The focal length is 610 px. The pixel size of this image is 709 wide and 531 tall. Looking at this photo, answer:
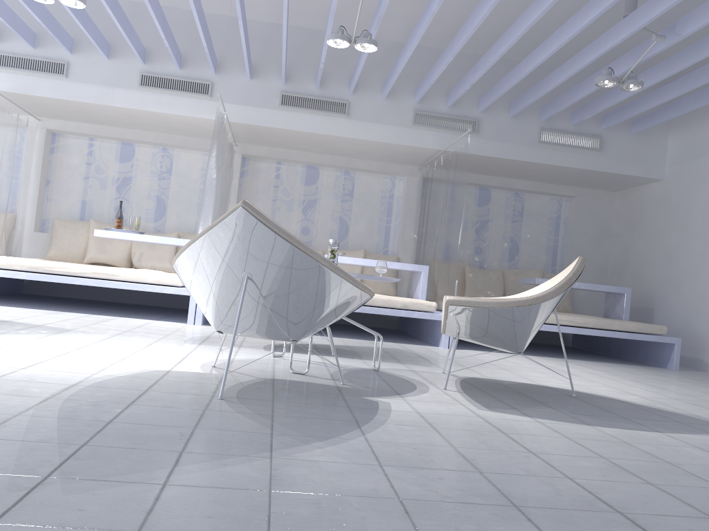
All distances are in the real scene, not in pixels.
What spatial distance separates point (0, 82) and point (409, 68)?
13.4ft

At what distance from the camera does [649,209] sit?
23.1 ft

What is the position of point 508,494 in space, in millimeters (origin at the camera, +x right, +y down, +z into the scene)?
(378, 564, 1508)

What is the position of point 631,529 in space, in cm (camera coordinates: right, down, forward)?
(61, 58, 136)

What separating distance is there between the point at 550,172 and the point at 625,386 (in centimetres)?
359

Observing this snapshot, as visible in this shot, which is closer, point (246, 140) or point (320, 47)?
point (320, 47)

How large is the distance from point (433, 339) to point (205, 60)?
360 cm

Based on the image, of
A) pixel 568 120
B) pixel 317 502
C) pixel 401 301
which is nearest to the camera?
pixel 317 502

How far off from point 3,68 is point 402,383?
5264 mm

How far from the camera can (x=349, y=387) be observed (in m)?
2.84

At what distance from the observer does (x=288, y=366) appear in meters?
3.31

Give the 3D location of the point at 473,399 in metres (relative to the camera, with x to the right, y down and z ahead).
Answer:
(0.56, 0.63, 2.88)

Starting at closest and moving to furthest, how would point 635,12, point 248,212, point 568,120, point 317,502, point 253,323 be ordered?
point 317,502 < point 248,212 < point 253,323 < point 635,12 < point 568,120

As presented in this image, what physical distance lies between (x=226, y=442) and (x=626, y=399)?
100 inches

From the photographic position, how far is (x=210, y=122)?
637 centimetres

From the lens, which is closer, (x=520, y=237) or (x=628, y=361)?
(x=628, y=361)

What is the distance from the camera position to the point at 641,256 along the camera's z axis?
711 cm

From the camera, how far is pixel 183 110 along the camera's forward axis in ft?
20.3

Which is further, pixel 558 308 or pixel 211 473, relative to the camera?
pixel 558 308

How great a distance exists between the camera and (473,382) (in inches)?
135

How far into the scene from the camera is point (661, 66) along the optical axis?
5134mm

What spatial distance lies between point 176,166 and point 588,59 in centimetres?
469

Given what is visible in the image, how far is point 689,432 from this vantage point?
2602 millimetres
